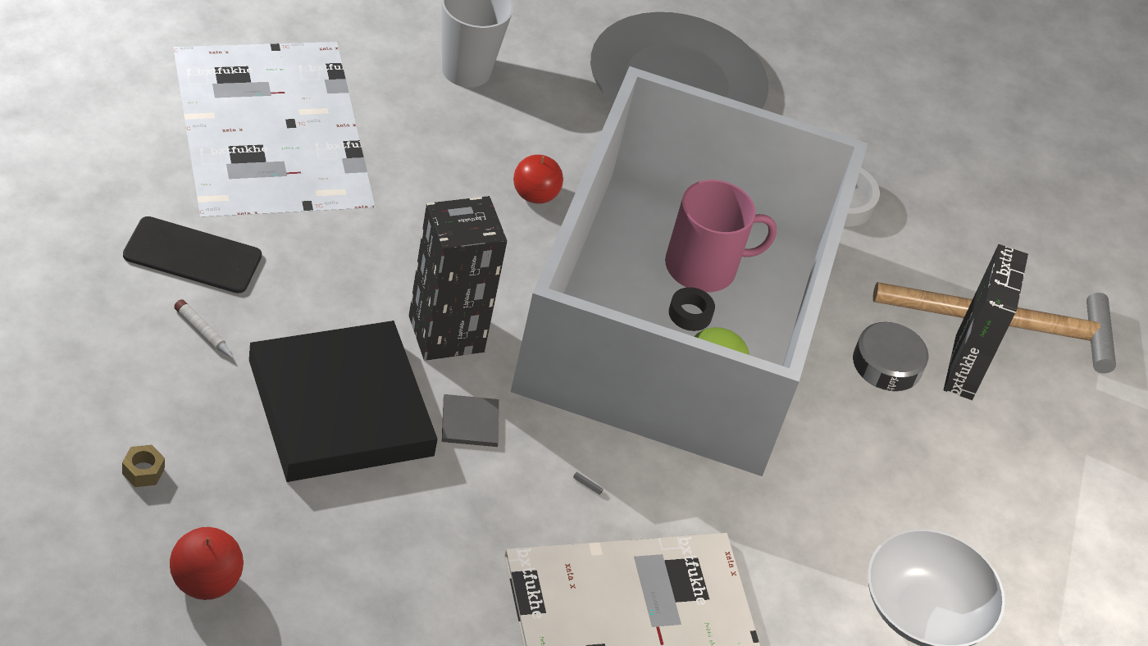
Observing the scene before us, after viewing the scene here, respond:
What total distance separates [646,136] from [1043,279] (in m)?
0.537

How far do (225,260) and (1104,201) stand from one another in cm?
115.5

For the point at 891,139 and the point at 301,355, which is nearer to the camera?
the point at 301,355

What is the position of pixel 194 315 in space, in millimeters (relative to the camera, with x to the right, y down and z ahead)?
(-427, -9, 2321)

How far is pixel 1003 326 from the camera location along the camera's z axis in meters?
2.350

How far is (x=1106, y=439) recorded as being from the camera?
8.017 ft

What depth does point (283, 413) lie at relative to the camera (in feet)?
7.308

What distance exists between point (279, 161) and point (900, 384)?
79.7 cm

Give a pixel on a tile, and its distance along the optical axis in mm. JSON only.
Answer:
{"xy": [470, 420], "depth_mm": 2295}

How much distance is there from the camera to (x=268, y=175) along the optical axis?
2500mm

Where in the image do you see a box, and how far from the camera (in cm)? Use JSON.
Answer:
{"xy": [457, 277], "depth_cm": 225.4}

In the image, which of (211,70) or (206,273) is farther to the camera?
(211,70)

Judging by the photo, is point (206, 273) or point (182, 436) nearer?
point (182, 436)

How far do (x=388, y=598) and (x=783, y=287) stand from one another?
67.3 centimetres

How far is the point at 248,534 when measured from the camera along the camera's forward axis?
2.158 metres

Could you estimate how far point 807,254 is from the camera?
8.398 feet

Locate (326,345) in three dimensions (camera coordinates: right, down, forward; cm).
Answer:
(-27.6, 2.5, 229.9)

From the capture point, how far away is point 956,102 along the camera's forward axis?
2801 mm

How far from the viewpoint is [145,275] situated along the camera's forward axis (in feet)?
7.763
